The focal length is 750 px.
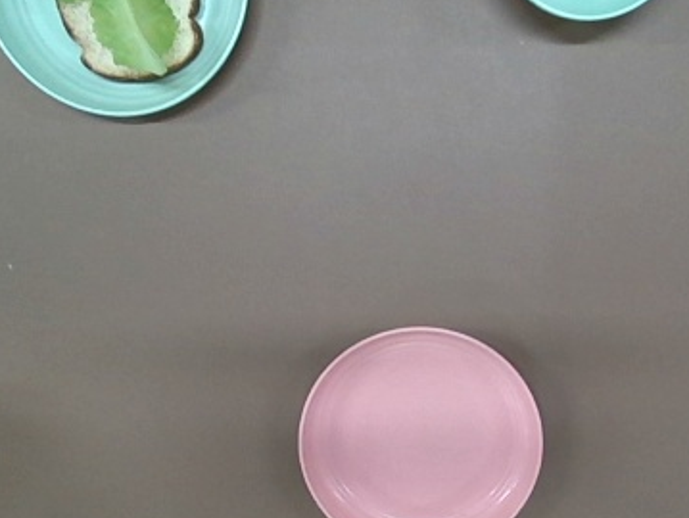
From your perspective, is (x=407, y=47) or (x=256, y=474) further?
(x=256, y=474)

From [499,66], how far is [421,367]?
0.797 feet

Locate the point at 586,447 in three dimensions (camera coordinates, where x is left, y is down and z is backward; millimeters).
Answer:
(-202, 158, -596)

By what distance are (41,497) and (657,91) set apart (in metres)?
0.61

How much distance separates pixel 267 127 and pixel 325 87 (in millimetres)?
54

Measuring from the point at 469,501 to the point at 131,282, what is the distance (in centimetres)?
33.2

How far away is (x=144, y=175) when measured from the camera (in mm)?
613

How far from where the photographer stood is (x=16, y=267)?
633 millimetres

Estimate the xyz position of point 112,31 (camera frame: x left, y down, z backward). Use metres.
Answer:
(0.164, -0.161, -0.566)

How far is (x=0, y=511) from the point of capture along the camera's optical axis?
2.163 feet

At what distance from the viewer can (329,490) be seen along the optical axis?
1.994ft

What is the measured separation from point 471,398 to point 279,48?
31.3 cm

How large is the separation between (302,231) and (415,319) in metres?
0.12

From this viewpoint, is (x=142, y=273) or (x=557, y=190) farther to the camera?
(x=142, y=273)

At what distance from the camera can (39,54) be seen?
0.60m

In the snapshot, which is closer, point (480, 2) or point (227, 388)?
point (480, 2)

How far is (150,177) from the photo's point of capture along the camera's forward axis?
613 millimetres

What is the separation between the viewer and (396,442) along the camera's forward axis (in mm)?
611

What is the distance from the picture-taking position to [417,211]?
592 mm

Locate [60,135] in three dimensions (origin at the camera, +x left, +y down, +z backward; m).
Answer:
(0.221, -0.095, -0.617)

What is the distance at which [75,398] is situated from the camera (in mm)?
640
